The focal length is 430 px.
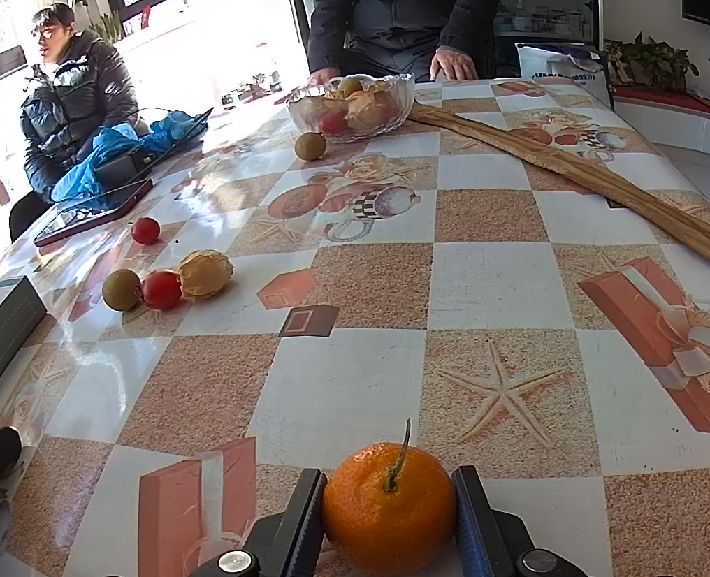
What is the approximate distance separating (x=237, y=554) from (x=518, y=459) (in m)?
0.091

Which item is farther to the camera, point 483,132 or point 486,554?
point 483,132

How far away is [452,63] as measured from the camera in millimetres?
937

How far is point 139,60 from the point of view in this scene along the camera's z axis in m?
1.476

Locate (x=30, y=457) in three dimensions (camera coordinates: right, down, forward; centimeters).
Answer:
(-16.8, 7.4, 16.1)

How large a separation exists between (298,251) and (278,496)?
0.479ft

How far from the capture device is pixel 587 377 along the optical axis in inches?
5.45

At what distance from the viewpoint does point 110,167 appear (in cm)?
45.7

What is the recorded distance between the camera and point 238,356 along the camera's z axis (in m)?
0.185

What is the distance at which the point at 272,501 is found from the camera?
0.411 feet

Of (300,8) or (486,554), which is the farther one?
(300,8)

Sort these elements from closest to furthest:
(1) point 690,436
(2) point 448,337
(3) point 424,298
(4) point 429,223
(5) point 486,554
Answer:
(5) point 486,554 < (1) point 690,436 < (2) point 448,337 < (3) point 424,298 < (4) point 429,223

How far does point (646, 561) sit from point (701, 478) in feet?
0.122

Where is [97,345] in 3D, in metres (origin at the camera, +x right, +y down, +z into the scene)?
(-0.150, 0.026, 0.218)

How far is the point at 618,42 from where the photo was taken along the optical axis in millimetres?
1486

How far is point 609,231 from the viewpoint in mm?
208

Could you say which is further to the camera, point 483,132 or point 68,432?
point 483,132

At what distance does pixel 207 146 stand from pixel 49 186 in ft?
3.800

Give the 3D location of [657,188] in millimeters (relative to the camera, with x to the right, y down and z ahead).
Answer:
(199, -78, 234)

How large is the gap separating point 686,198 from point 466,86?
0.364 meters

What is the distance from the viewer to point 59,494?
0.140 meters

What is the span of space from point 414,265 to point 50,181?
1.546m

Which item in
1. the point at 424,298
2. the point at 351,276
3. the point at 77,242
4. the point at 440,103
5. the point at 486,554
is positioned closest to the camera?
the point at 486,554
